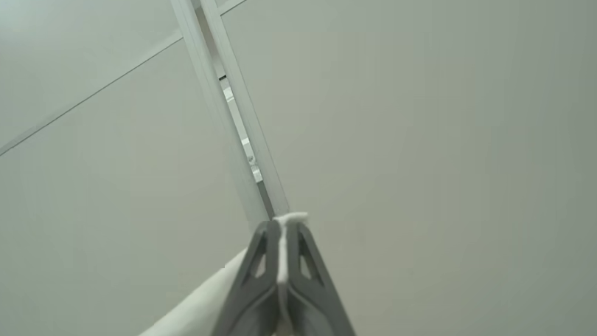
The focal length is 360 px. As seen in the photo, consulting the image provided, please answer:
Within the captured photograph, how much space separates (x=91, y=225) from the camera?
691mm

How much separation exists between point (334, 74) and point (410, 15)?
0.477 feet

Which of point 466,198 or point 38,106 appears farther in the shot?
point 38,106

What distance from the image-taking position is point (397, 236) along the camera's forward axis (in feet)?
1.936

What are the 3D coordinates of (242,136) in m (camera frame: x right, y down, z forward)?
(-0.098, -0.055, 0.640)

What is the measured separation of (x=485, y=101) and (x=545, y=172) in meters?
0.134

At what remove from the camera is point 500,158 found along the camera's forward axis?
56.5 cm

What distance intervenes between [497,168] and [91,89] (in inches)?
29.43

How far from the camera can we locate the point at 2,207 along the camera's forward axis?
29.99 inches

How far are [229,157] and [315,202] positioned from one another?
16.8 cm

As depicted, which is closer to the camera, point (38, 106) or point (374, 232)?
point (374, 232)

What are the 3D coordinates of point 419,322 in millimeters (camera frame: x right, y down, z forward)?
(191, 244, 570)

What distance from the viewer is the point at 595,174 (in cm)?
53.6

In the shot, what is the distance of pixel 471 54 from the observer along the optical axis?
0.587m

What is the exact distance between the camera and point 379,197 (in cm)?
60.3

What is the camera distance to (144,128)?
68.0cm

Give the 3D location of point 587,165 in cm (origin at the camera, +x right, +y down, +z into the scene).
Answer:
(41.1, -0.3, 53.9)

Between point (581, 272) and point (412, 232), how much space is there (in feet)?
0.764

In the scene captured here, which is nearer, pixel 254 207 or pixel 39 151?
pixel 254 207

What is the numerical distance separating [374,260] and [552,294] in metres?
0.252

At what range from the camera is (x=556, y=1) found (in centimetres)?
56.9
